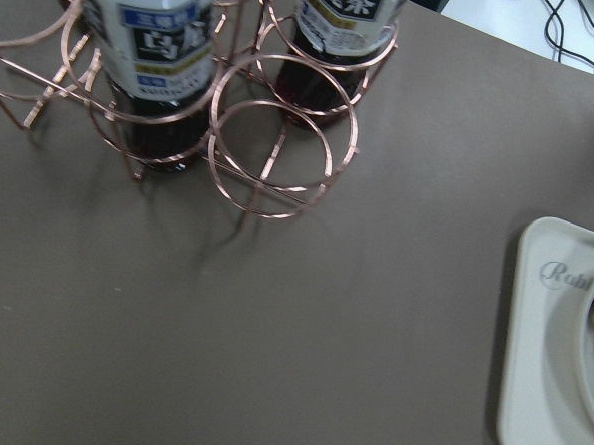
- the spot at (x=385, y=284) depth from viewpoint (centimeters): 39
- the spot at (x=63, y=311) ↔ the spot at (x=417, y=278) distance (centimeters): 28
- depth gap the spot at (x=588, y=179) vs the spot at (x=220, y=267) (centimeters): 10
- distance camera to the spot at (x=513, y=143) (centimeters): 45
